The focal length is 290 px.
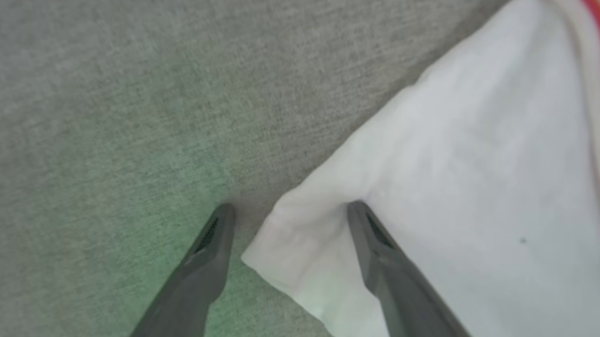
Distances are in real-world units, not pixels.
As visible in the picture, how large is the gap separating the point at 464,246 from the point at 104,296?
0.439 feet

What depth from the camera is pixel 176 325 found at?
62 millimetres

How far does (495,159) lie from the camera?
4.04 inches

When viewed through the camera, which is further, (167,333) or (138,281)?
(138,281)

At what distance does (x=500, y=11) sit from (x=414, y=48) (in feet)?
0.105

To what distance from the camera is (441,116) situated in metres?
0.100

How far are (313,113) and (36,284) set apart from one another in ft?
0.390

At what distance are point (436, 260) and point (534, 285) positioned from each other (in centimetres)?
4.3

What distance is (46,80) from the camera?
0.295 feet

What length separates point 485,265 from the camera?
10.8cm

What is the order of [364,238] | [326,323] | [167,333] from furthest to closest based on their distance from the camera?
[326,323]
[364,238]
[167,333]

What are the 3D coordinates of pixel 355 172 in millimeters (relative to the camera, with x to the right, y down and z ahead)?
(19, 1, 100)

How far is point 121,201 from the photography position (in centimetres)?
9.7

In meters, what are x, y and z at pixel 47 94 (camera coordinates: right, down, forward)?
(-0.083, -0.025, 0.091)

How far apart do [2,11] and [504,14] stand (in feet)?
0.540

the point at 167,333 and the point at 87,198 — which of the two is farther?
the point at 87,198

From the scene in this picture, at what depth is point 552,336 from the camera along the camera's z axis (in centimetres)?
11.7

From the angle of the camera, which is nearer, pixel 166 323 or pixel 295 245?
pixel 166 323

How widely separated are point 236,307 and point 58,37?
110 mm

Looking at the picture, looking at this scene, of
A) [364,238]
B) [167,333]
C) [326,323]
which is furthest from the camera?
[326,323]

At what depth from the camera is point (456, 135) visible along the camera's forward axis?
0.101 metres

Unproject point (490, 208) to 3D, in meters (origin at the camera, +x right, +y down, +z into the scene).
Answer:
(0.070, 0.015, 0.106)

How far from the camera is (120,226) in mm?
98
